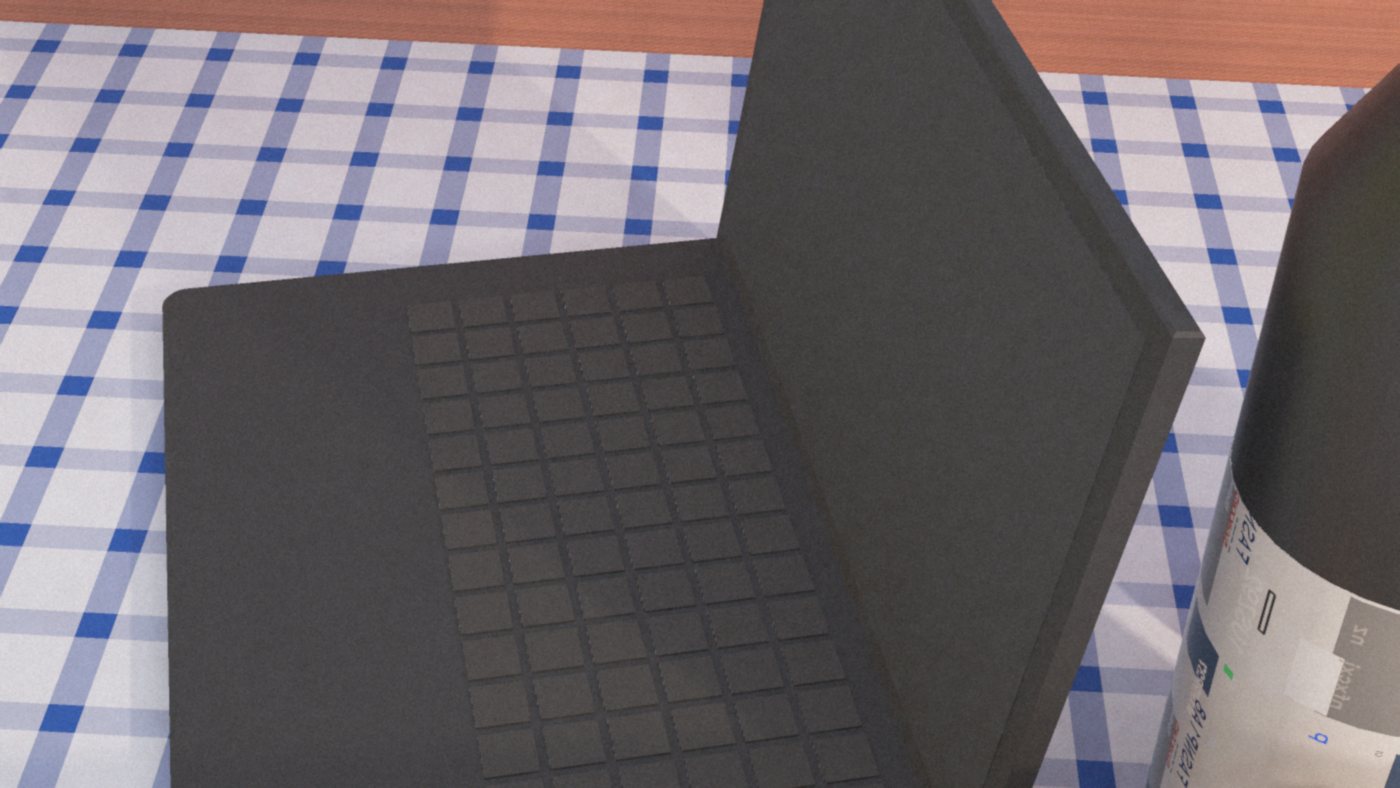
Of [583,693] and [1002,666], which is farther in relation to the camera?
[583,693]

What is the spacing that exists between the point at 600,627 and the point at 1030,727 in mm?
162

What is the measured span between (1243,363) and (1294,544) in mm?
318

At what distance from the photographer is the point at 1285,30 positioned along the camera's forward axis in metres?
0.910

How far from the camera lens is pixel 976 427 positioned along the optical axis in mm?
554

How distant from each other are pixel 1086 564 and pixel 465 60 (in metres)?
0.508

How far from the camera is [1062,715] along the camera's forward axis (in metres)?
0.635

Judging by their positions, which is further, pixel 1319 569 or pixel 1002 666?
pixel 1002 666

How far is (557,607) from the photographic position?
64.6 centimetres

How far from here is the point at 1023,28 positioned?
0.915 metres

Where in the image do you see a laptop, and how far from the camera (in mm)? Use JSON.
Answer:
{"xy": [690, 461], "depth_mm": 700}

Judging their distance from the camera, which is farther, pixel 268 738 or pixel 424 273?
pixel 424 273

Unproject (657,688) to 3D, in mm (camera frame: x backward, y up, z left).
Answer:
(-622, -88, 13)

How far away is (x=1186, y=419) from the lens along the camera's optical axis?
0.746m

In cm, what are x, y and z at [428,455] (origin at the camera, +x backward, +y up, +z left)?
(-70.0, -2.1, 9.1)

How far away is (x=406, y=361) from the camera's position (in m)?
0.738

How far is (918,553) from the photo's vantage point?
0.596m

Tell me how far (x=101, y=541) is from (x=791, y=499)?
0.740 ft
